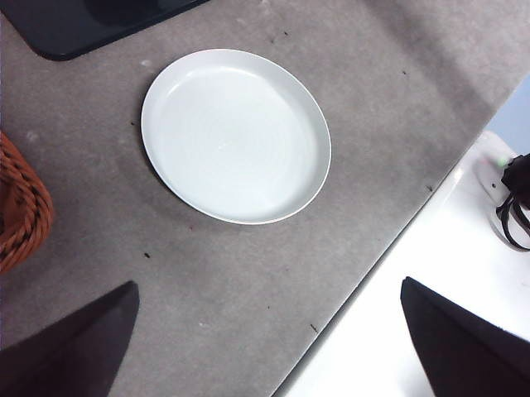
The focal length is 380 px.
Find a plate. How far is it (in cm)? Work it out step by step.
Position in the image: (236, 137)
Opposite edges: (144, 97), (327, 175)
Size in pixels = √((327 - 144)² + (175 - 97)²) = 199 px
Physical size ≈ 18.8 cm
Distance = focal length × physical size / size in pixels = 380 × 18.8 / 199 = 35.9 cm
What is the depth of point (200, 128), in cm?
36.1
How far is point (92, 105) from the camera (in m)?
0.336
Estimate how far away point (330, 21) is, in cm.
47.9
